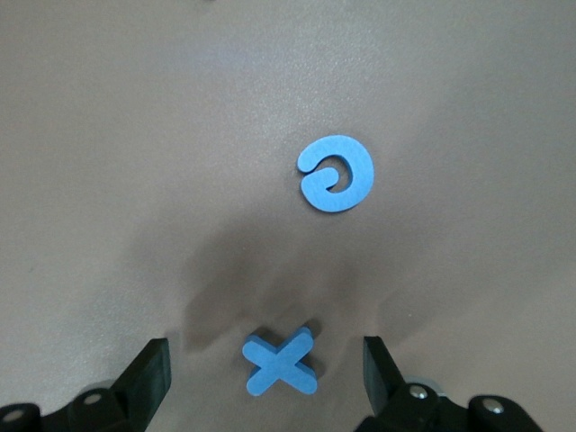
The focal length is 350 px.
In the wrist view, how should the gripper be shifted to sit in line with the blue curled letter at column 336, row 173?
right by 30 mm and up by 80 mm
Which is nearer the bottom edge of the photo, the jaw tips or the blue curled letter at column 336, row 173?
the jaw tips
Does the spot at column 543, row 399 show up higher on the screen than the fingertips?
no
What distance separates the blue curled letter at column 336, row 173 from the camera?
145 mm
